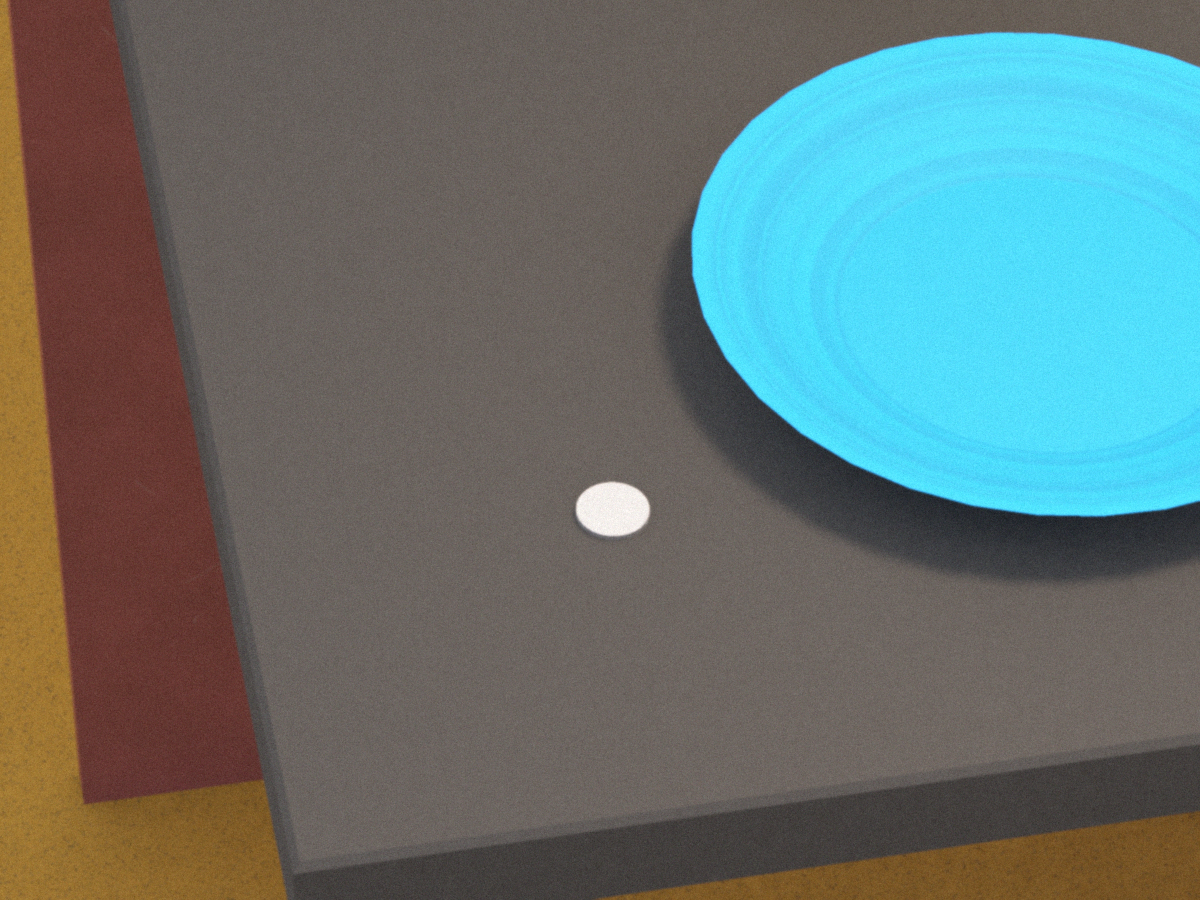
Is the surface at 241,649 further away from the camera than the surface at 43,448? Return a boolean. false
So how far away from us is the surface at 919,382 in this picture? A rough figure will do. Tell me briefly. Somewhere near 117cm.
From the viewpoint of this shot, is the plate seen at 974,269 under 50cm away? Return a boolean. false
